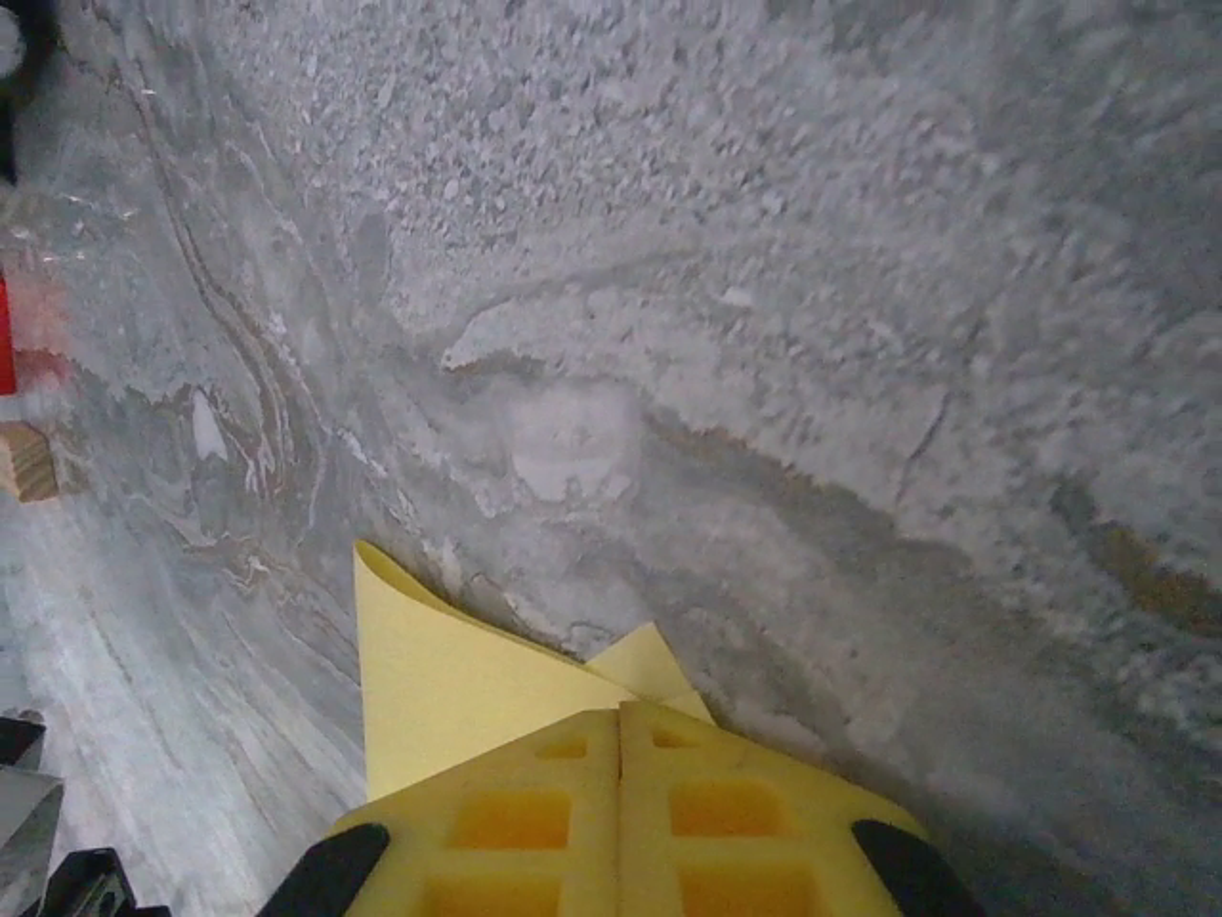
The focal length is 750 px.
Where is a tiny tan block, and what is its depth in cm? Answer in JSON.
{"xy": [27, 467], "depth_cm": 33.4}
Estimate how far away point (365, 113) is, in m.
0.111
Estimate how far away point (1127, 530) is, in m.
0.054
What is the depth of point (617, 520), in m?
0.091
